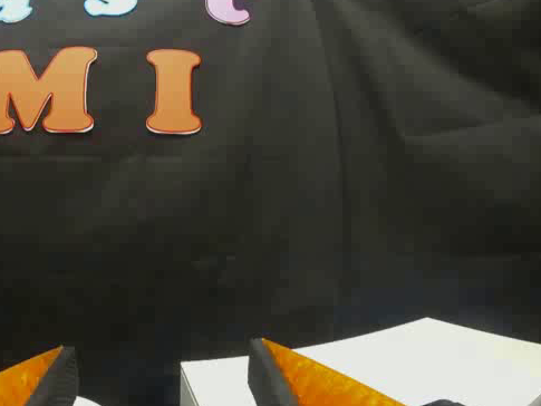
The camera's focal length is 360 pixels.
| range to the white drawer cabinet seen at x=434, y=368 | 0.484 meters. |
| viewer distance to the spot at pixel x=359, y=167 | 1.241 meters. |
| camera range to the spot at pixel x=121, y=306 | 1.085 meters. |
| direct distance the spot at pixel x=202, y=276–the white drawer cabinet seen at x=434, y=368 | 0.847 meters. |
| the spot at pixel x=408, y=145 distance from viewpoint | 1.091 meters. |
| the spot at pixel x=308, y=218 camera depth | 1.245 meters. |
| distance from the spot at pixel x=161, y=377 to the spot at pixel x=92, y=67 | 1.319 meters. |
